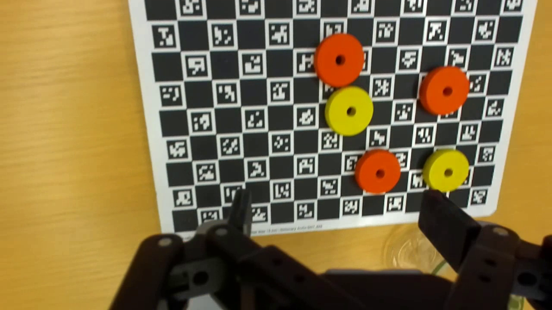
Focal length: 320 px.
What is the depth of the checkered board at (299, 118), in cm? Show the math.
Actual size ≈ 29.9 cm
Opposite edges: (146, 118), (513, 118)
Size in the image = 513 - 146 = 367 px
Depth = focal length * actual size / size in the image = 320 * 29.9 / 367 = 26.1 cm
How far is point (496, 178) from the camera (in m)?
0.284
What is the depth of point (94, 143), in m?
0.245
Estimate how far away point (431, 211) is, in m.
0.149
